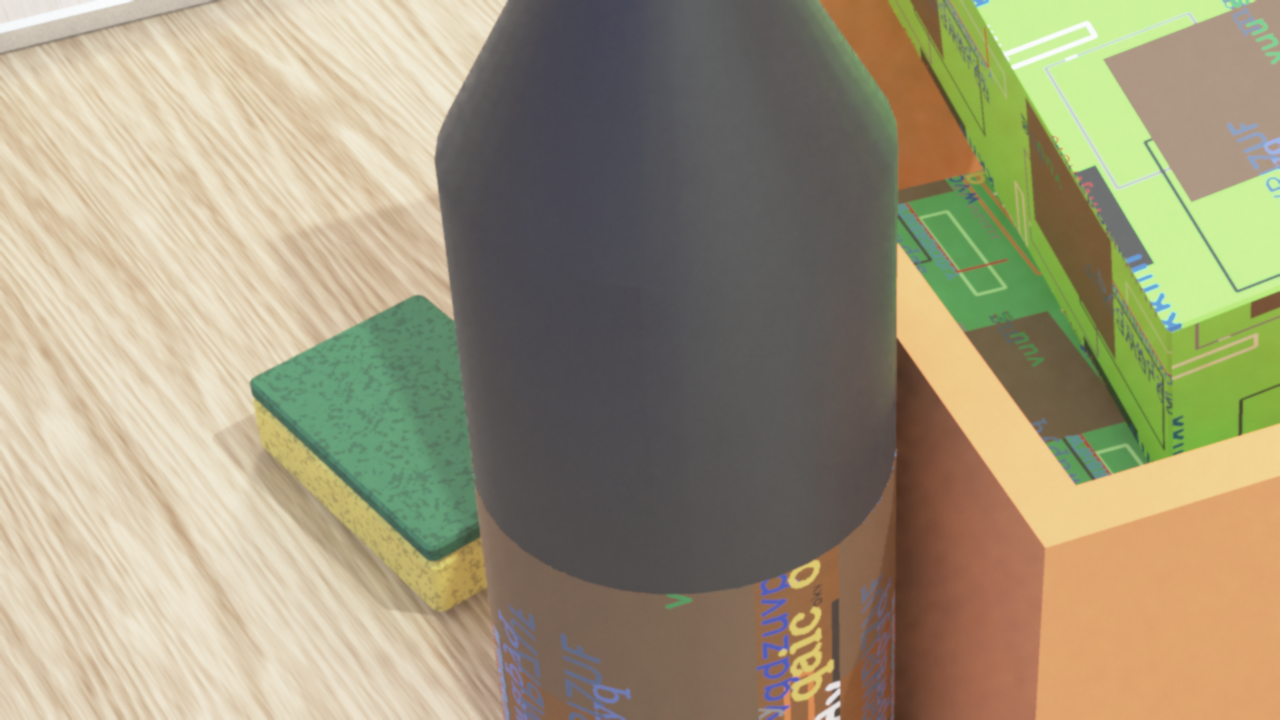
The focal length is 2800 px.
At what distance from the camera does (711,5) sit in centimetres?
48.9

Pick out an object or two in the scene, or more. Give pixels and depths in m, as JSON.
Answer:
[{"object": "sponge", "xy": [385, 443], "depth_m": 0.780}]

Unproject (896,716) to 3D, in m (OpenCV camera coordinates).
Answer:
(0.060, 0.083, 0.654)

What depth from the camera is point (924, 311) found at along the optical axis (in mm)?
586

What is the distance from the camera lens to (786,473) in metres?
0.53

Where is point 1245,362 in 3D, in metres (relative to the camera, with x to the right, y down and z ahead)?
(0.138, 0.001, 0.637)

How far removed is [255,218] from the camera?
2.972ft

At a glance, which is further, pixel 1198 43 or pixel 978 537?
pixel 1198 43

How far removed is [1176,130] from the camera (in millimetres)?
647

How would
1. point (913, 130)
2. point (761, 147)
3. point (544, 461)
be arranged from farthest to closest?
point (913, 130)
point (544, 461)
point (761, 147)

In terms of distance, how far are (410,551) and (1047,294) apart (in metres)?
0.18

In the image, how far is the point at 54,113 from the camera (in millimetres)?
957

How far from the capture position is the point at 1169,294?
24.49 inches

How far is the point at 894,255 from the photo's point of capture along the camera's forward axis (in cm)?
53.7

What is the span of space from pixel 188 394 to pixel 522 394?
332 millimetres

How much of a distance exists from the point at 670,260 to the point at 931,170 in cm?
37.1

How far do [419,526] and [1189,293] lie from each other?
232mm

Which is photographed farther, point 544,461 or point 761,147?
point 544,461
